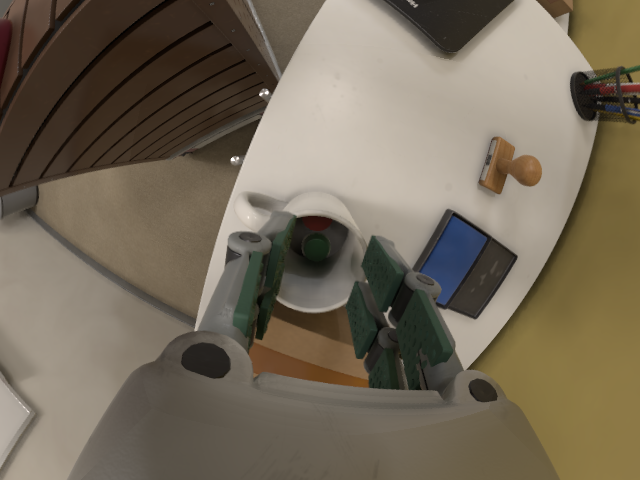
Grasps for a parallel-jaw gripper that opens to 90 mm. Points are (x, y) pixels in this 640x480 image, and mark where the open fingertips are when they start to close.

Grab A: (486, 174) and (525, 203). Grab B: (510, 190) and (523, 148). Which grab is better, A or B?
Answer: B

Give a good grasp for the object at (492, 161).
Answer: [[508, 196], [523, 141]]

